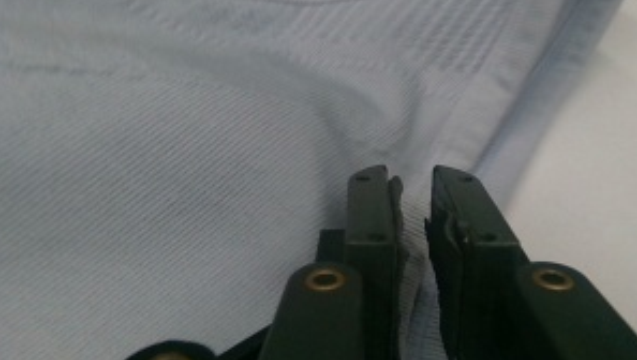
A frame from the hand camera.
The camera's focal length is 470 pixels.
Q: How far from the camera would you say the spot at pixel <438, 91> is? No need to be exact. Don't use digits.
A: one hundred thirty-four millimetres
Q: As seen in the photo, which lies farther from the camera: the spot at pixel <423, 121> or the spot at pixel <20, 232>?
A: the spot at pixel <423, 121>
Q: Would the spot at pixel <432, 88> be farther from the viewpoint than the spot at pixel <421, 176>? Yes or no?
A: yes
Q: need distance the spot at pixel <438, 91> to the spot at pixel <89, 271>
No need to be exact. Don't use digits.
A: ninety-eight millimetres
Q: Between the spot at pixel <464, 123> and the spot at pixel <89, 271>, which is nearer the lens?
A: the spot at pixel <89, 271>
